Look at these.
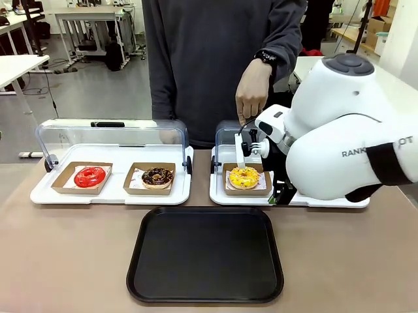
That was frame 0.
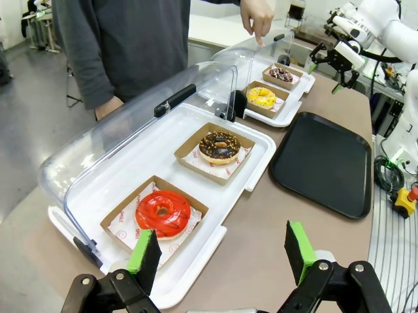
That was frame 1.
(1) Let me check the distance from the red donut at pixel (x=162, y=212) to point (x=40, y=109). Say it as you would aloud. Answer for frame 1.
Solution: ninety-seven inches
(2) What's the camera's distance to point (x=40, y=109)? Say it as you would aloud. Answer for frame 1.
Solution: eighty-one inches
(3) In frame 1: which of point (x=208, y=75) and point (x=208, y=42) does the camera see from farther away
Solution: point (x=208, y=42)
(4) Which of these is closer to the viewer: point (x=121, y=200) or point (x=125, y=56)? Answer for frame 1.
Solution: point (x=121, y=200)
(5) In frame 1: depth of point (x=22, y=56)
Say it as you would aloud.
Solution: one hundred twenty-eight inches
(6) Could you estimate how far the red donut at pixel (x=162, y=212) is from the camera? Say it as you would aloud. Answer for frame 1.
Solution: sixteen inches
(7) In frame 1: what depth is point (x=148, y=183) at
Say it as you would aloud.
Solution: seventeen inches
